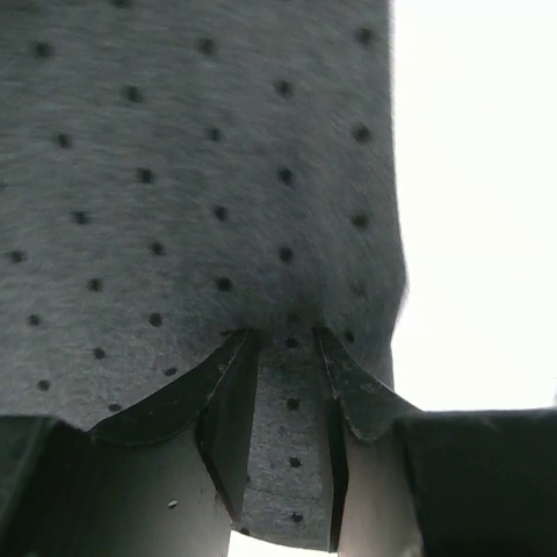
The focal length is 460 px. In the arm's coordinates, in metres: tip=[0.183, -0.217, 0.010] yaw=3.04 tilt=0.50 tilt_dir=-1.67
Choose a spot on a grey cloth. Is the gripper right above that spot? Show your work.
Grey cloth: at (160, 174)
Spot straight below the gripper: (283, 334)
Offset right in the picture ≈ -0.033 m
Offset up in the picture ≈ 0.053 m
Picture right, in the arm's axes = (cos(yaw), sin(yaw)) = (cos(3.04), sin(3.04)) = (-0.995, 0.101)
Picture up, in the arm's axes = (-sin(yaw), cos(yaw)) = (-0.101, -0.995)
Move = offset right * picture right + offset up * picture up = -0.033 * (-0.995, 0.101) + 0.053 * (-0.101, -0.995) = (0.027, -0.056) m
New position = tip + move = (0.183, -0.217) + (0.027, -0.056) = (0.210, -0.273) m
Length of the move = sqrt(0.027^2 + (-0.056)^2) = 0.062 m
Lined up (within 0.02 m)? 0.062 >= 0.02, so no
